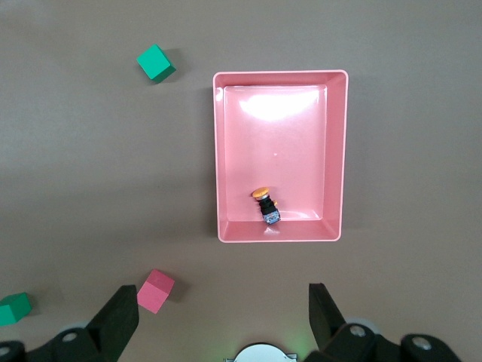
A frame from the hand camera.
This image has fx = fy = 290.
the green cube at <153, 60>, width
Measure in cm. 5 cm
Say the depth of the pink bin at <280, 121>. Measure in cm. 63 cm
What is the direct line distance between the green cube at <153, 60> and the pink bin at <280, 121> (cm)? 28 cm
